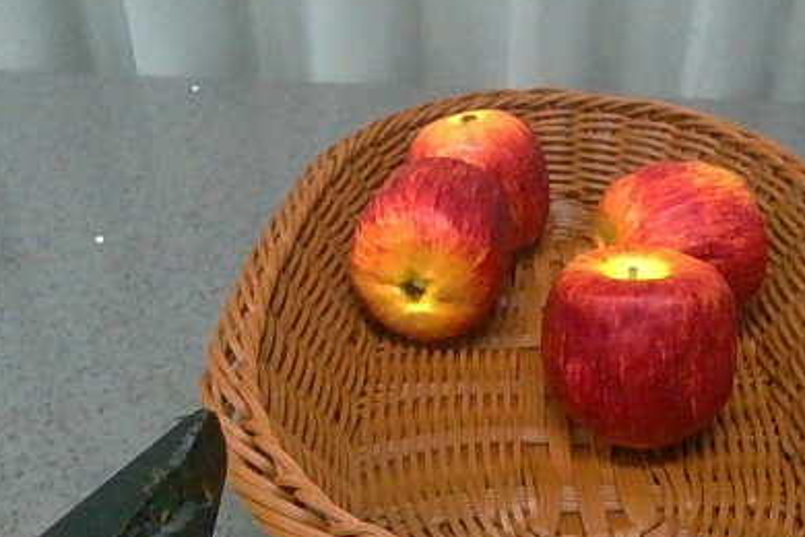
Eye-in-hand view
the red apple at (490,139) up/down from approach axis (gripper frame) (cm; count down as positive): 7
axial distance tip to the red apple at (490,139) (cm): 27
